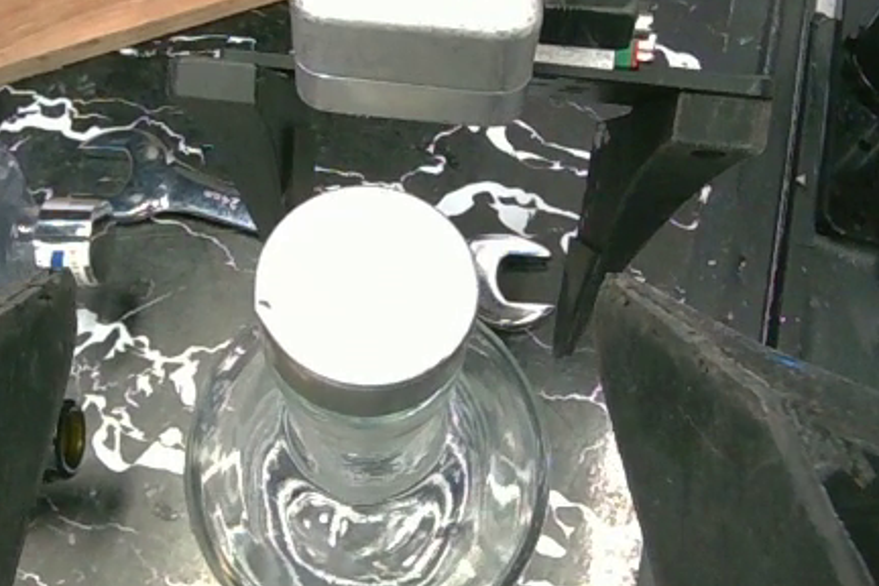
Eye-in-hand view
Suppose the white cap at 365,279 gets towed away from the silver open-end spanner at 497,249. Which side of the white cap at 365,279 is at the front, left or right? left
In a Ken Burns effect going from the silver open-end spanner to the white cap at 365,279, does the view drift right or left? left
